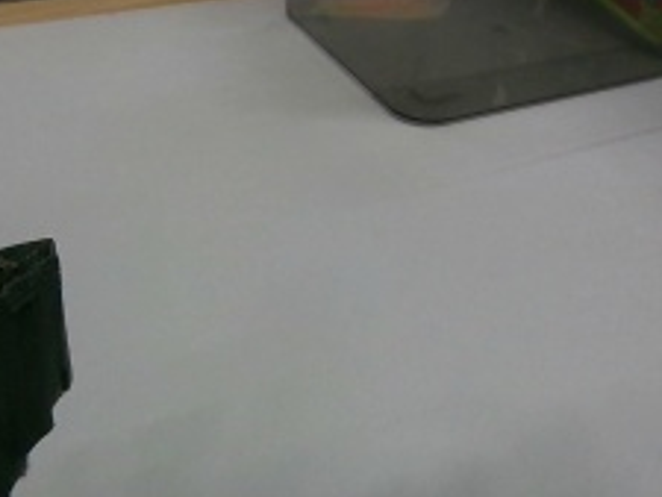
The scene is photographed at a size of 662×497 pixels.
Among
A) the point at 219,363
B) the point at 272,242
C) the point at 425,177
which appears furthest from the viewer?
the point at 425,177

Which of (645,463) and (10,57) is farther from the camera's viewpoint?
(10,57)

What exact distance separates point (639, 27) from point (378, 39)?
13.5 cm

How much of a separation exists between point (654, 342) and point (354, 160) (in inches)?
5.39

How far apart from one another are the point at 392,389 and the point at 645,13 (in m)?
0.24

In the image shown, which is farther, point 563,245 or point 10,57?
point 10,57

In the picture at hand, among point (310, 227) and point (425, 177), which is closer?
point (310, 227)

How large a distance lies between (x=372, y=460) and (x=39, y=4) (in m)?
0.40

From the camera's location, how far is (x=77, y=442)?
17.1 cm

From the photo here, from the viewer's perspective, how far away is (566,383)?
0.19m

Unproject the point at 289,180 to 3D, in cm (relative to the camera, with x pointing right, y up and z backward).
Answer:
(-1.7, 2.8, -26.6)

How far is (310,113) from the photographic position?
0.31m

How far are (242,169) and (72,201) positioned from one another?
0.07m

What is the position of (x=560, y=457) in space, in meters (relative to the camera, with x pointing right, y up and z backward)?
(0.062, -0.057, -0.175)

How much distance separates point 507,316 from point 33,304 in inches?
6.53

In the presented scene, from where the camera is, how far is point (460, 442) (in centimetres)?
17.7

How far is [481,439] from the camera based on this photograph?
0.582 ft

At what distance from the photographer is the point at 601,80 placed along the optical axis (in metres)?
0.33

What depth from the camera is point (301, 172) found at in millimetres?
271

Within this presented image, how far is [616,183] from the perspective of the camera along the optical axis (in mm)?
275

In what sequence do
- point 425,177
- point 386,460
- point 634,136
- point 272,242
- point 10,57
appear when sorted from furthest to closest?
point 10,57
point 634,136
point 425,177
point 272,242
point 386,460

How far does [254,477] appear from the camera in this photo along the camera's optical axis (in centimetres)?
16.6

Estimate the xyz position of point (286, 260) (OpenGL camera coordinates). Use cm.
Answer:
(-1.6, -0.4, -22.9)
